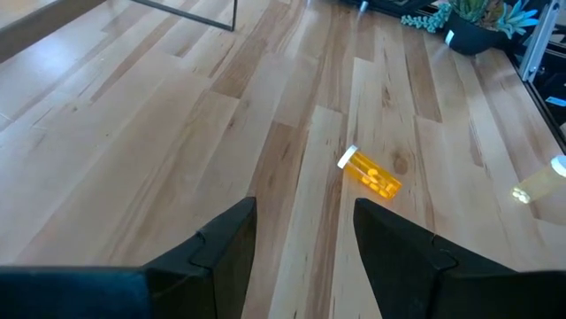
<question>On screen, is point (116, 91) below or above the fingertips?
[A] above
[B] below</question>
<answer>A</answer>
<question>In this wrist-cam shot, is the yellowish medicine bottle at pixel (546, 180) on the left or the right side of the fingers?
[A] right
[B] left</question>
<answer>A</answer>
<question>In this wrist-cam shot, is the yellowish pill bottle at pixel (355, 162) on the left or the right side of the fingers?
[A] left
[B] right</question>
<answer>B</answer>
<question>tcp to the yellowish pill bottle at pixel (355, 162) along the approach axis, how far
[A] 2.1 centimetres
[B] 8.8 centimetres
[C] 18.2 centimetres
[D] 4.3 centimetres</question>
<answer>C</answer>
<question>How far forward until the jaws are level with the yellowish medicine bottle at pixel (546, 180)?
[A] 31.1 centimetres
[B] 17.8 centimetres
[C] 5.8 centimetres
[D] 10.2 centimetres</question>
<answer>B</answer>
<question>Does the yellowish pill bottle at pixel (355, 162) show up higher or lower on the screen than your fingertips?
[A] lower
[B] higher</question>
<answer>B</answer>
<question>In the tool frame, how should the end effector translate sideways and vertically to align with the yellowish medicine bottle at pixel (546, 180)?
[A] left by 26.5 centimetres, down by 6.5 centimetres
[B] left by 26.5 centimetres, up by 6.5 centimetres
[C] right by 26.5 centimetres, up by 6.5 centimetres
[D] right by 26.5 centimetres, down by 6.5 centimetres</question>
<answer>D</answer>
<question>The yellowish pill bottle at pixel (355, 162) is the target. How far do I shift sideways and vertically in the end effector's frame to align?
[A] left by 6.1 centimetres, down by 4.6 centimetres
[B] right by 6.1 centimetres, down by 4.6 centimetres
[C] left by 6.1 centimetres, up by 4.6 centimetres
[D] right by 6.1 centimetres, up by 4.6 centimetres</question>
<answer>B</answer>
